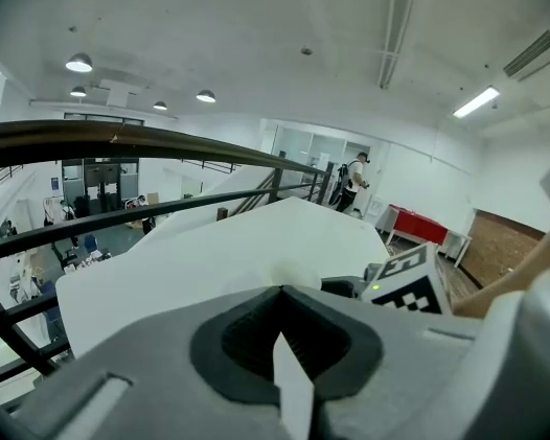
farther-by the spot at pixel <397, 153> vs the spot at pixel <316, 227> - 7.6ft.
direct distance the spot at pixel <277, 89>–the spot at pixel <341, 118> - 6.1ft.
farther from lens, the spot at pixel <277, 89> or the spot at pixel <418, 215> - The spot at pixel <277, 89>.
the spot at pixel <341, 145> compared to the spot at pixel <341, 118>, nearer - The spot at pixel <341, 118>.
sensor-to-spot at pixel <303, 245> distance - 1.7ft.
